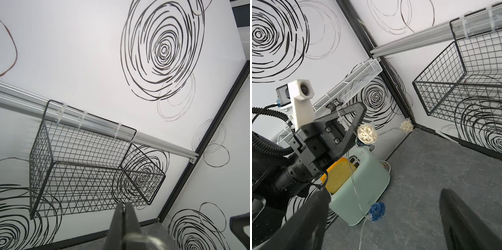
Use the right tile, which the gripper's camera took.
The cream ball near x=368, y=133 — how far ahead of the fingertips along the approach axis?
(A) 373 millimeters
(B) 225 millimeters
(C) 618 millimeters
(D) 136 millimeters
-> D
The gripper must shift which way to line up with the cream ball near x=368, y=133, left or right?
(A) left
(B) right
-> A
